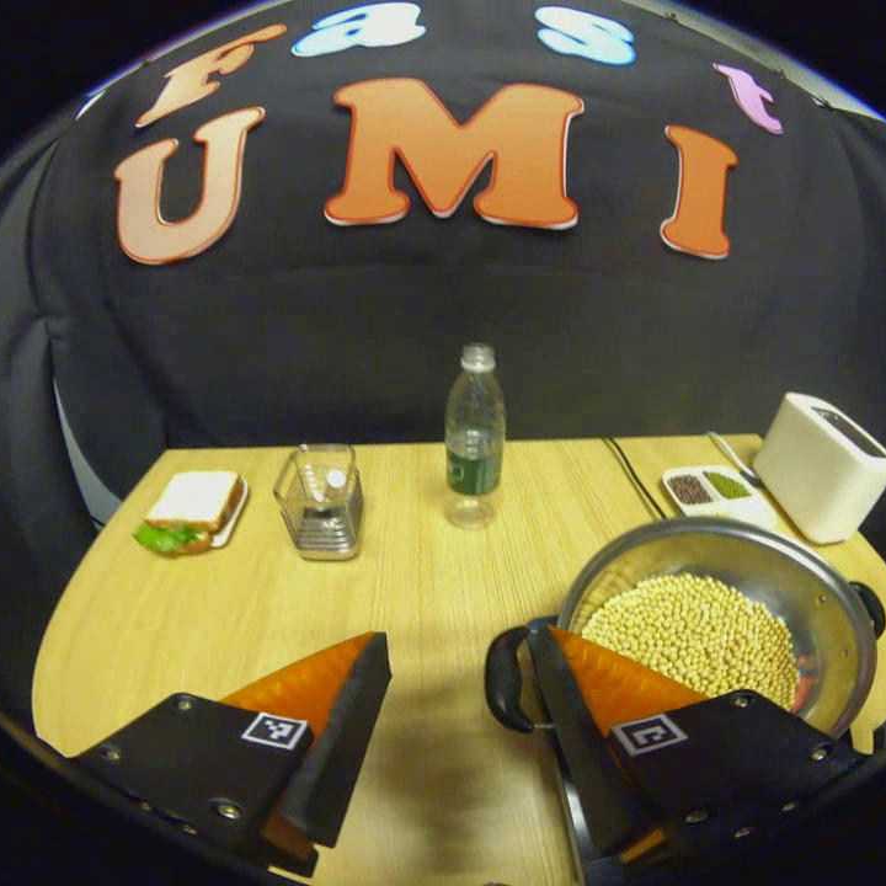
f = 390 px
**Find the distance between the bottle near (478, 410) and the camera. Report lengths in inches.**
14.9 in.

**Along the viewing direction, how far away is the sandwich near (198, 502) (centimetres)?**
40.4 cm.

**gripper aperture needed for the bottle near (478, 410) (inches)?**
2.4 in.

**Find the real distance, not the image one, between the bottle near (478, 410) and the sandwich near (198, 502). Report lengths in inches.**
14.4 in.

